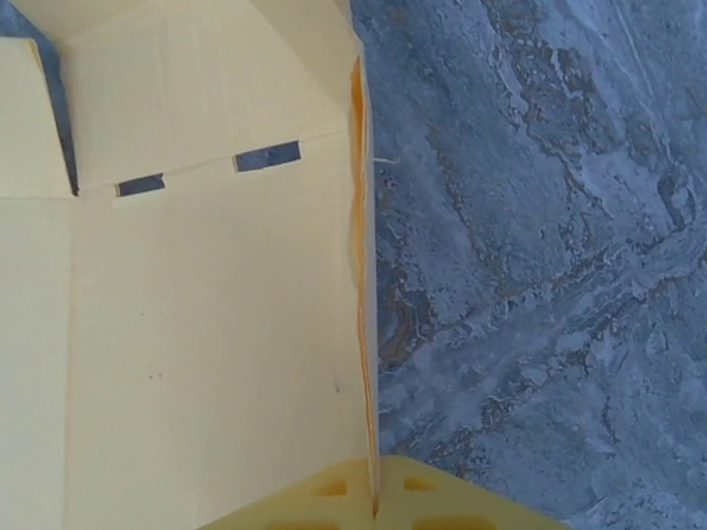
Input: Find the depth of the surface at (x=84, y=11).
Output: 154 mm
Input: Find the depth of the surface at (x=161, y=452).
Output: 144 mm
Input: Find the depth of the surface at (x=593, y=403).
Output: 223 mm
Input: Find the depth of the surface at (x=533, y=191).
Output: 226 mm
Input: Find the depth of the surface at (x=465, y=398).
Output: 208 mm
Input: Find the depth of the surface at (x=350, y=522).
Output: 69 mm
